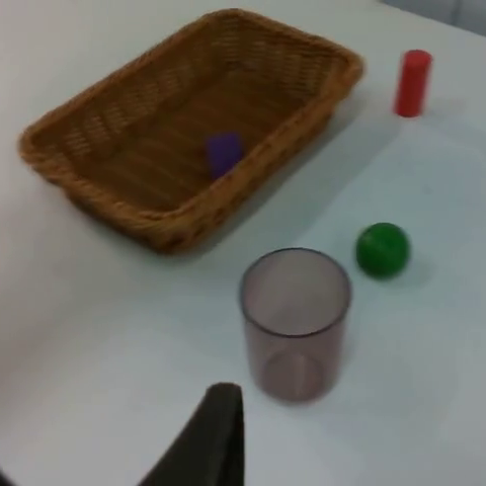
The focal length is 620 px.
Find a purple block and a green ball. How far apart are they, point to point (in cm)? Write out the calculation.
Purple block: at (224, 146), depth: about 56.8 cm
Green ball: at (382, 245), depth: about 48.1 cm
Offset in the image plane: about 16.0 cm
Depth offset = 56.8 - 48.1 = 8.7 cm
Straight-line distance = sqrt(offset in the image plane^2 + depth offset^2) = sqrt(16.0^2 + 8.7^2) = 18.2 cm
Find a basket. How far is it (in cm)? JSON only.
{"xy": [123, 147], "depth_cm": 61.4}
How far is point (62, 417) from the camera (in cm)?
42.7
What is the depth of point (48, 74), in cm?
71.3
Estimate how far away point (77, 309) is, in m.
0.488
